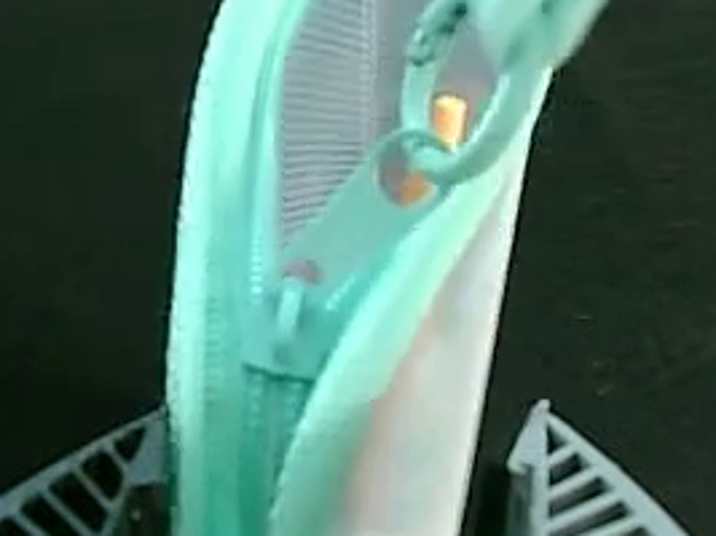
Input: What's the range from the camera to pixel (639, 213)? (in mm) Leave out the unit.
Output: 410
Input: Which is at less depth: pixel (650, 28) or pixel (626, 290)?
Output: pixel (626, 290)
Input: How far apart are pixel (626, 290) and pixel (639, 215) in real space, point to point? (in mm) Leave out the unit.
Output: 32
Input: What's the distance to pixel (652, 266) from the camera position? (in mm) Leave out the unit.
Output: 398
